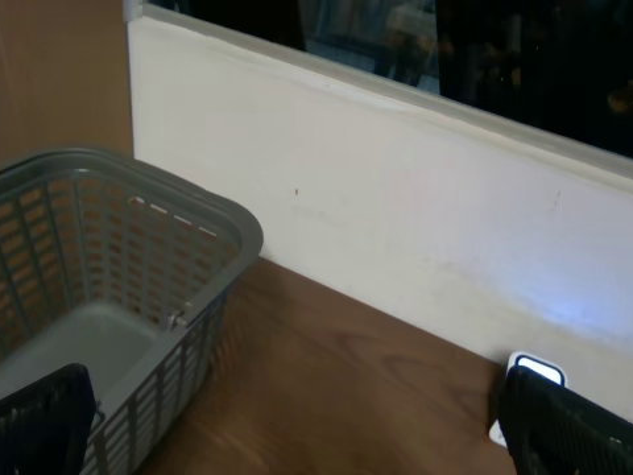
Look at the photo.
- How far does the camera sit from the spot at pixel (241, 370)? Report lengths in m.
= 0.636
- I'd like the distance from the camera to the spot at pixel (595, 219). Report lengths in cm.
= 57.8
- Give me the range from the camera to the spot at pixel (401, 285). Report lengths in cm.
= 75.3
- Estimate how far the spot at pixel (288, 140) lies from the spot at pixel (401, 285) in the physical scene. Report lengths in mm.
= 314
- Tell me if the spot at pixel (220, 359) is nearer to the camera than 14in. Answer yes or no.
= No.
